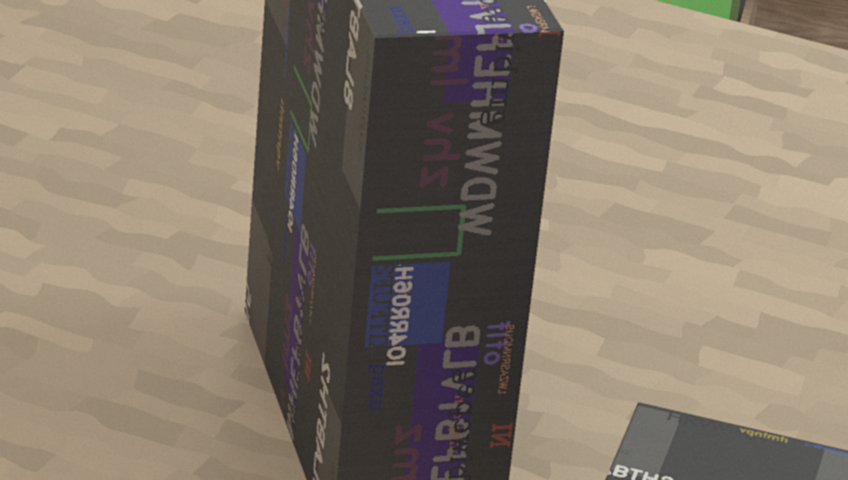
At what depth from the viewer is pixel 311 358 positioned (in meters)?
1.047

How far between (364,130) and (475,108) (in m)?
0.037

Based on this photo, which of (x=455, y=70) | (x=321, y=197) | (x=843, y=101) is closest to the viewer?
(x=455, y=70)

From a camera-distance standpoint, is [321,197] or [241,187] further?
[241,187]

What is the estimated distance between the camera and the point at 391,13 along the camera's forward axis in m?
0.945

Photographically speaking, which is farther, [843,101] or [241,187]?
[843,101]

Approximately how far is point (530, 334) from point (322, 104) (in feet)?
0.641

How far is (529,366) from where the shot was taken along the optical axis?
3.760ft

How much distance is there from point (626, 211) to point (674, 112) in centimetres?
9.9

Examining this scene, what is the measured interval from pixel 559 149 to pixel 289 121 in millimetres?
264

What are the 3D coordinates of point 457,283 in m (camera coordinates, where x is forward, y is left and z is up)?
(0.988, -0.011, -0.015)

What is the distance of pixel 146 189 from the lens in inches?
48.79

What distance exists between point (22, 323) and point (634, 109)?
1.099 feet

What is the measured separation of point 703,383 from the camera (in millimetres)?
1146

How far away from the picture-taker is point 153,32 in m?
1.366

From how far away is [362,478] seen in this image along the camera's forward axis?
102.0 centimetres

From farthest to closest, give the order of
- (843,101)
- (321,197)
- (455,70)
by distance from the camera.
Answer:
1. (843,101)
2. (321,197)
3. (455,70)

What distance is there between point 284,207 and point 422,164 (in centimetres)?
12.9

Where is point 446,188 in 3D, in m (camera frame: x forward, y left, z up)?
(0.967, -0.007, 0.017)

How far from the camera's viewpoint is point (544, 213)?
4.104 feet

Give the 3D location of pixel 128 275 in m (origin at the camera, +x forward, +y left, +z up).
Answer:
(1.179, 0.119, -0.014)

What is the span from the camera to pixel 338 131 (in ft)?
3.237

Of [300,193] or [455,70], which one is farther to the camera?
[300,193]
